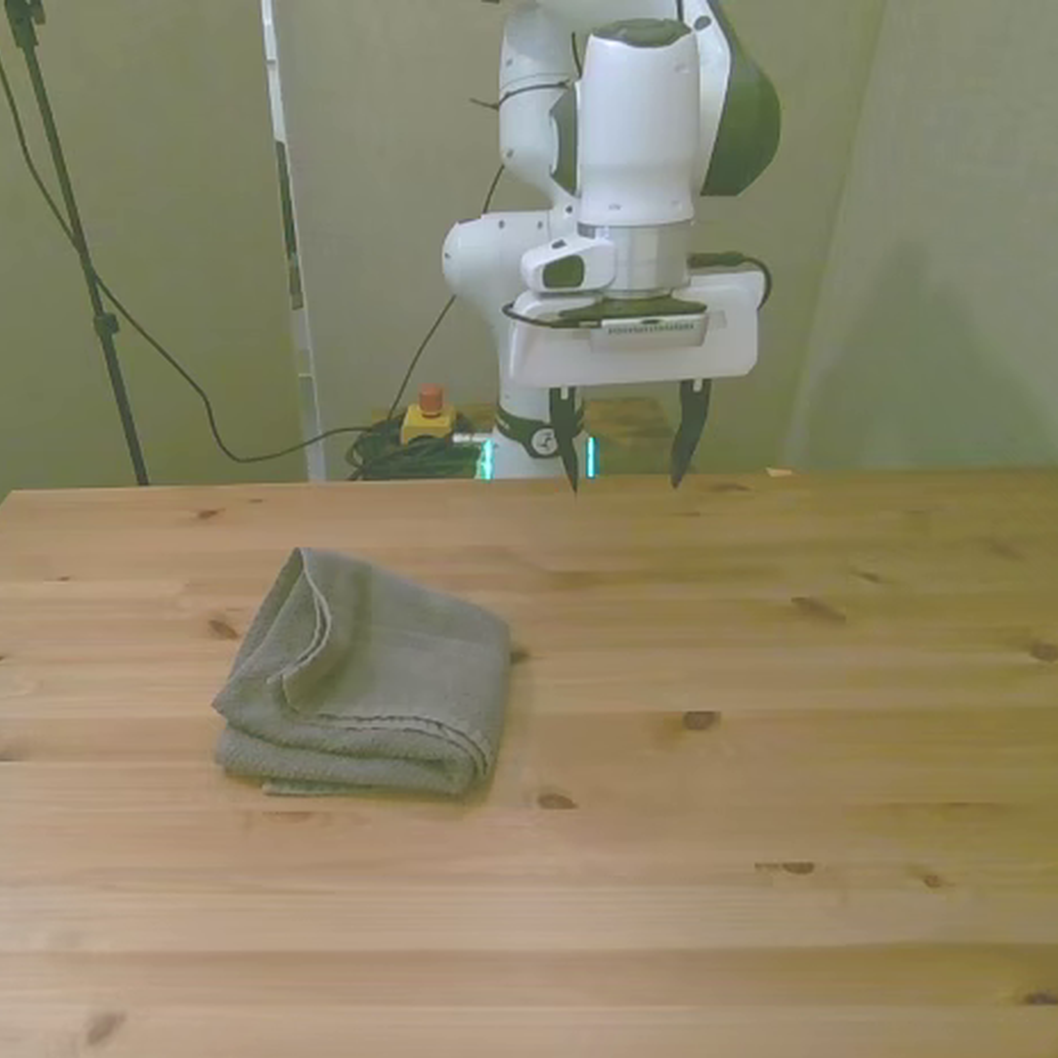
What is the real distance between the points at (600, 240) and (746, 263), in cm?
12.2
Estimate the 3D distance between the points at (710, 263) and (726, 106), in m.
0.120
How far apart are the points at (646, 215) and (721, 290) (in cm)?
9.4
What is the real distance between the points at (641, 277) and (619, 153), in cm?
8.6
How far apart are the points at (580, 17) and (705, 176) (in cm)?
23.0
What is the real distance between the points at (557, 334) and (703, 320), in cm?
11.3
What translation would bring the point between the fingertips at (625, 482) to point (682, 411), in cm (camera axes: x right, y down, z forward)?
3.7, -5.5, -4.2
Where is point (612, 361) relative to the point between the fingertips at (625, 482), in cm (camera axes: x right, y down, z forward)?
-2.7, -9.1, -6.7
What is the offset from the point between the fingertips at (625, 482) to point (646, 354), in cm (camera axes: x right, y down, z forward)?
-0.1, -9.6, -7.0
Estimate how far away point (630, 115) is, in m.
0.615
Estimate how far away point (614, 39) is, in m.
0.612
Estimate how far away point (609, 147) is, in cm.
63.0
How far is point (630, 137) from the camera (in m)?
0.621
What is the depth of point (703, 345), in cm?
70.9
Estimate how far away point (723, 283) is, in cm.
68.9
